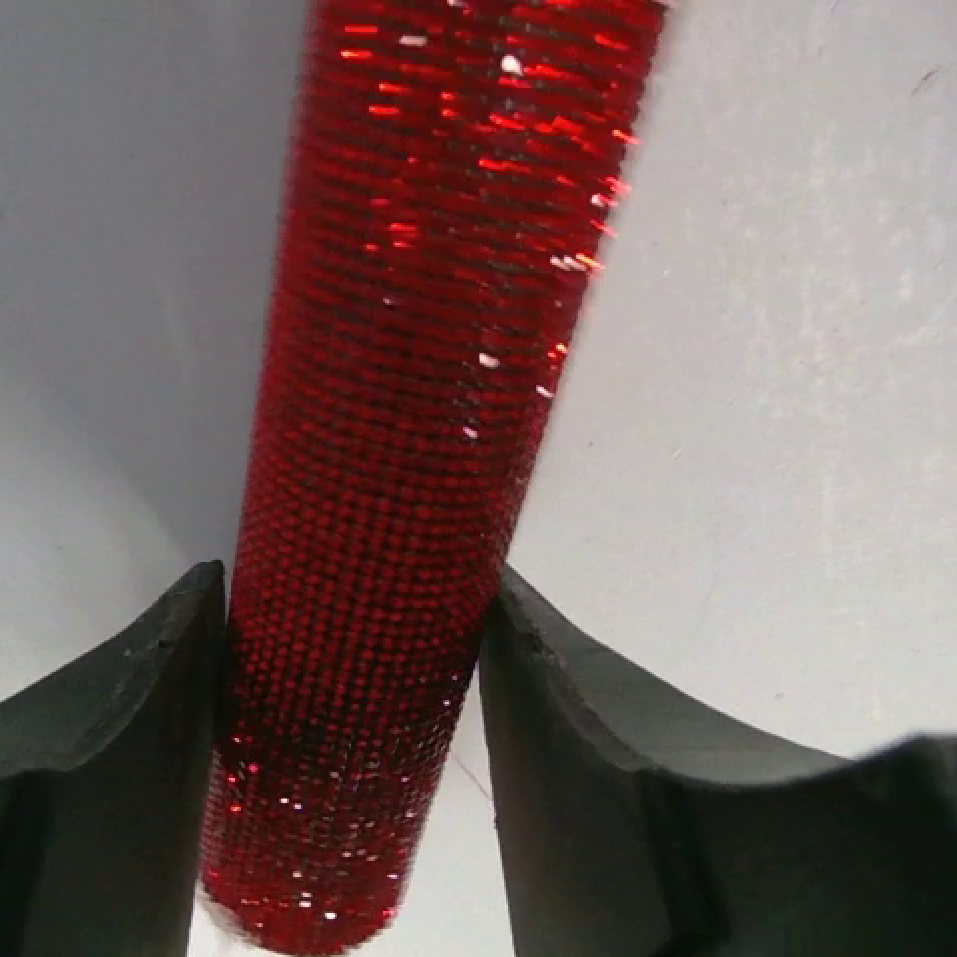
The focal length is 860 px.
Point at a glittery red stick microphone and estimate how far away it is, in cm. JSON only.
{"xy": [467, 94], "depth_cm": 8.9}
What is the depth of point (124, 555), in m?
0.155
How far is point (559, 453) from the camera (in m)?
0.140
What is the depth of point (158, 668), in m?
0.100
